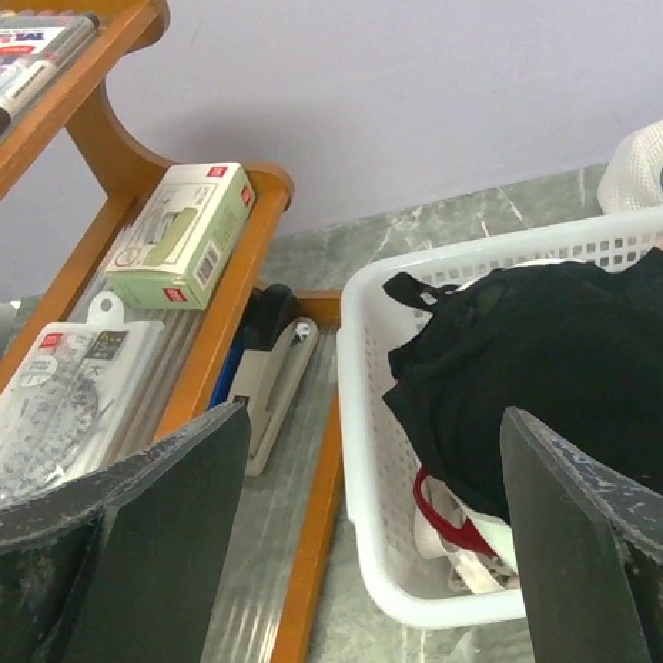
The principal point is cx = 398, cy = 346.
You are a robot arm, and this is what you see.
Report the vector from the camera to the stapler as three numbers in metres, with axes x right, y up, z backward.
(-0.102, -0.019, -0.477)
